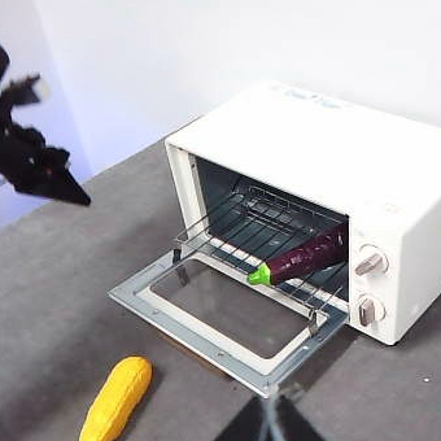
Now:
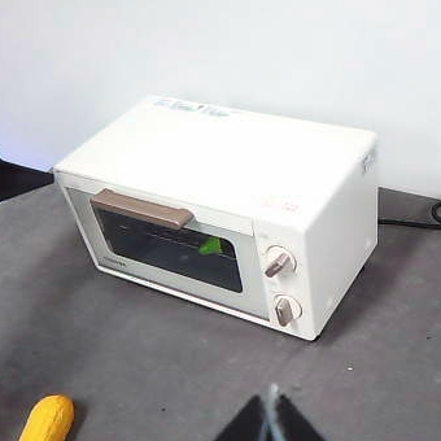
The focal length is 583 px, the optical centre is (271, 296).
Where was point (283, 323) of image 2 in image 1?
[364, 323]
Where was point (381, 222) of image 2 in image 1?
out of view
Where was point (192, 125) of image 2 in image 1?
[303, 114]
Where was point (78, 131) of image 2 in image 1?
[188, 107]
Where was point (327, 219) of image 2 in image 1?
[428, 225]
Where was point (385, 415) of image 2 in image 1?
out of view
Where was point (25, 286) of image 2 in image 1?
[121, 249]
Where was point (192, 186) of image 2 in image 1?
[296, 174]
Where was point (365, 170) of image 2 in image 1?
out of view
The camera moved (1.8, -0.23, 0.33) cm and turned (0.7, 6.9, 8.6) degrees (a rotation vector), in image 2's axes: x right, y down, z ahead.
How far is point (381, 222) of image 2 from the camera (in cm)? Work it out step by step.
Same point in image 1: out of view, so can't triangulate
Depth by eye ≈ 90.5 cm
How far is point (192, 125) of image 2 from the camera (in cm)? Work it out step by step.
Same point in image 1: (303, 114)
Lens distortion: small
Corrected for the turn = (303, 114) rotated by (-0.7, -6.9, -8.6) degrees = (206, 124)
Shift in x = 206 − 192 = 14 px
Pixels from centre = 206 − 271 = -65 px
Depth = (focal length × move right − pixels from centre × move ahead) ÷ shift = (583 × 1.8 − (-65) × 0.33) ÷ 14 = (1049.4 − (-21.45)) ÷ 14 = 1070.85 ÷ 14 = 76.5 cm
